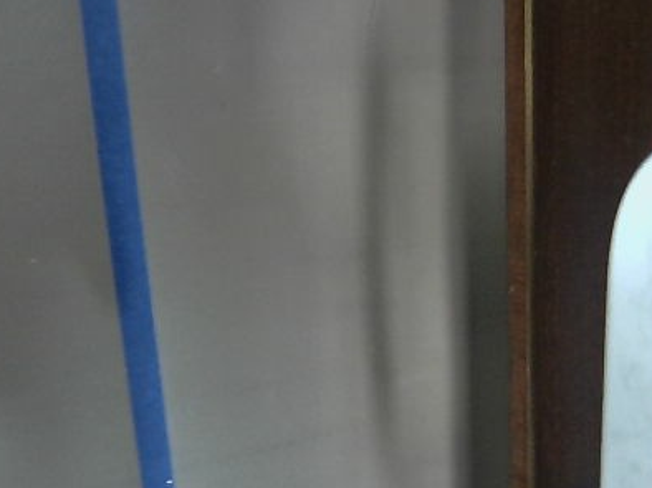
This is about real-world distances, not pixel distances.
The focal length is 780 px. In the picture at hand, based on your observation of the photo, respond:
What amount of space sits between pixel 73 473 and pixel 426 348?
0.126 metres

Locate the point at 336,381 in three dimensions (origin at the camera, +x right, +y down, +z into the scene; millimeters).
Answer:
(4, 48, 266)

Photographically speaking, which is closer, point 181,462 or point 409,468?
point 181,462

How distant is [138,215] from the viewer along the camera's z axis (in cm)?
23.4

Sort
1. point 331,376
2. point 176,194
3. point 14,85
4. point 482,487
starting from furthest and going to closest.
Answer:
point 482,487 > point 331,376 > point 176,194 > point 14,85

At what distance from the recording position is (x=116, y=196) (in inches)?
9.08

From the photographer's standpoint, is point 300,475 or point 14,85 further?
point 300,475

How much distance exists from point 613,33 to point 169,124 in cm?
12.6

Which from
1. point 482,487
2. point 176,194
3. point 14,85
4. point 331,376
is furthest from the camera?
point 482,487

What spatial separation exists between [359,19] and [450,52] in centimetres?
3.5

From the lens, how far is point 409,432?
0.280 metres

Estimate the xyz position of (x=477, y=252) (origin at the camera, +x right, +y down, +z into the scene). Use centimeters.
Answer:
(5.5, 0.3, 28.0)

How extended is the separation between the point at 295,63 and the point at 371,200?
0.168ft

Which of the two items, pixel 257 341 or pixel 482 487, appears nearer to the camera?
pixel 257 341

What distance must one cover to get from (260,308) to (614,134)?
0.119 meters

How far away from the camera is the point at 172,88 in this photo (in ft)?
0.761

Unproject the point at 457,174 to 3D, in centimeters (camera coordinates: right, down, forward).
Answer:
(4.6, -2.4, 27.2)

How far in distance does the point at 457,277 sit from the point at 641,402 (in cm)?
15.3

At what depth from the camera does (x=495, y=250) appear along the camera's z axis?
0.283m

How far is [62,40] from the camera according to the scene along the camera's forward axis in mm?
219

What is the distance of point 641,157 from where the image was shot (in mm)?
201

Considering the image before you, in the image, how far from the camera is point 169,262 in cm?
23.9

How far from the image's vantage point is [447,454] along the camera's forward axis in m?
0.287
